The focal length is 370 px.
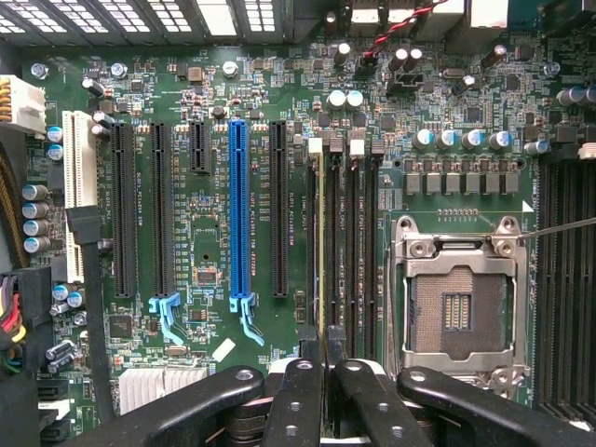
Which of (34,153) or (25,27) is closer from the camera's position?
(25,27)

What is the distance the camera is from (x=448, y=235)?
19.9 centimetres

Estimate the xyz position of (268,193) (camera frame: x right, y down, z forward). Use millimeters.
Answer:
(-15, -19, 199)

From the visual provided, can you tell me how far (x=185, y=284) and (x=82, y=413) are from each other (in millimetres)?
95

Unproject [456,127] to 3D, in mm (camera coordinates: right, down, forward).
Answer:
(87, -55, 198)

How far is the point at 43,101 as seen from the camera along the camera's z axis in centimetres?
19.3

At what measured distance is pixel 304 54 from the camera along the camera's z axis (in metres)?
0.196

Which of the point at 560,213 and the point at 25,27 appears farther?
the point at 560,213

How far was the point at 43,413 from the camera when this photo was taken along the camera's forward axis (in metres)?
0.193

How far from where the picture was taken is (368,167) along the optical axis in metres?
0.195

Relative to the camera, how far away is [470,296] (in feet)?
0.652

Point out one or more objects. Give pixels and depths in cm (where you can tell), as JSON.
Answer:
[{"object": "ram", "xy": [321, 251]}, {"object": "processor socket", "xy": [456, 298], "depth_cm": 19.9}]

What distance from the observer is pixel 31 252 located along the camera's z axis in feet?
0.646

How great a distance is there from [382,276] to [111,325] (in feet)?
0.498

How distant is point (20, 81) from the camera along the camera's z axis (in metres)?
0.178

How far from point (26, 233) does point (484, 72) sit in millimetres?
260

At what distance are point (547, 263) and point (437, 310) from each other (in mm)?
67
